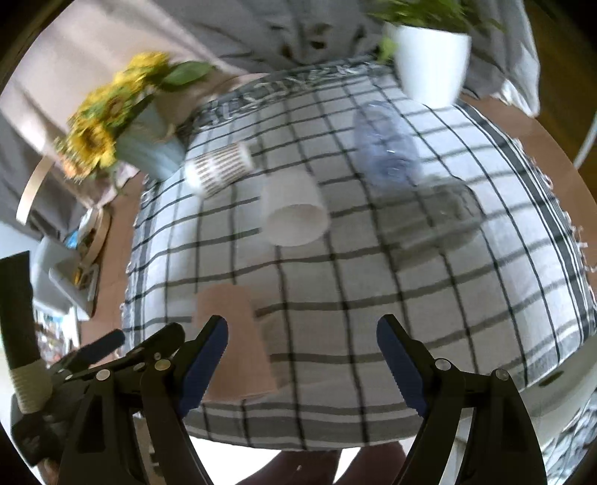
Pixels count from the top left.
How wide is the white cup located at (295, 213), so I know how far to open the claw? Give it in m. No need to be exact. approximately 0.06m
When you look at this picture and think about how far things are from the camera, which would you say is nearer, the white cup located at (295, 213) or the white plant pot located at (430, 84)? the white cup
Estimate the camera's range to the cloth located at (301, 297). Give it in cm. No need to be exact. approximately 23cm
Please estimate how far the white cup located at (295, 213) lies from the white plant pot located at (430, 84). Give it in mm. approximately 319mm
